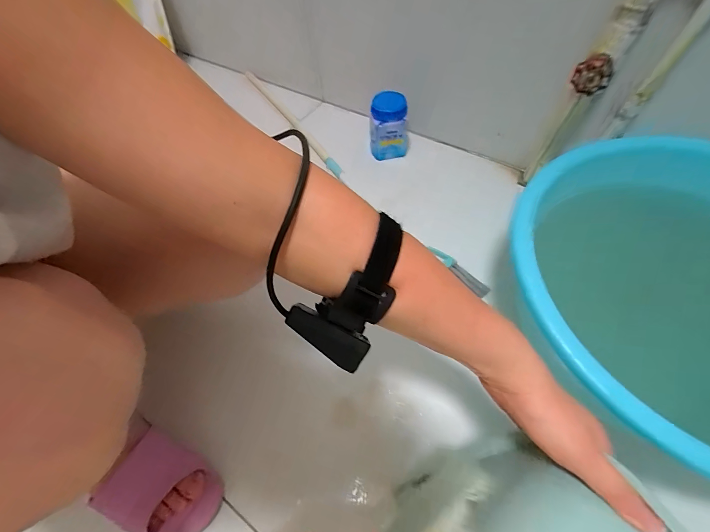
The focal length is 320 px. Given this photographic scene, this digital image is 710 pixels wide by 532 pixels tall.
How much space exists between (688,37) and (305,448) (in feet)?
2.376

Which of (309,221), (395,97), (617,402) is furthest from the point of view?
(395,97)

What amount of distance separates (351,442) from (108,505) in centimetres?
30.2

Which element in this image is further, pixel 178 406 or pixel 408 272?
pixel 178 406

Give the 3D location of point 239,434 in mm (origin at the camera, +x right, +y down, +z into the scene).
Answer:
(-157, 231, 435)

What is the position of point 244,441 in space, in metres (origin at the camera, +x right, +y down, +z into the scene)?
(-0.151, 0.238, 0.433)

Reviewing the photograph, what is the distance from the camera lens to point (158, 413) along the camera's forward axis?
416 mm

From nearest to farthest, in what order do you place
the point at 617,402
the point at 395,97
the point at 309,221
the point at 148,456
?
the point at 309,221 → the point at 617,402 → the point at 148,456 → the point at 395,97

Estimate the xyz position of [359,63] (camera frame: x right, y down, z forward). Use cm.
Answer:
(0.9, -41.1, 64.8)

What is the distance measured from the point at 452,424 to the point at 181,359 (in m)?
0.381

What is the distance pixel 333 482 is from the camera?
42.3 centimetres

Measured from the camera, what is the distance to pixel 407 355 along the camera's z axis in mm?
473

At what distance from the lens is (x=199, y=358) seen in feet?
1.439

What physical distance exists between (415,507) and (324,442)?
18.9 cm

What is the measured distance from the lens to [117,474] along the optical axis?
38.8 centimetres

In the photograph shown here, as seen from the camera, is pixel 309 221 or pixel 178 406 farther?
pixel 178 406

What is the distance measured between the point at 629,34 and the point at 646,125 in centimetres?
14.3

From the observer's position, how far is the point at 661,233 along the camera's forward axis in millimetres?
471

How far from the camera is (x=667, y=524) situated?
0.195m

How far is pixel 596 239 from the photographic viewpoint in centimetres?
50.8

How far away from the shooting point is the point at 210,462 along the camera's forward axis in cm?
41.9

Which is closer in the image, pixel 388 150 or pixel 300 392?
pixel 300 392

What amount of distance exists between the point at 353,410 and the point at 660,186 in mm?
533
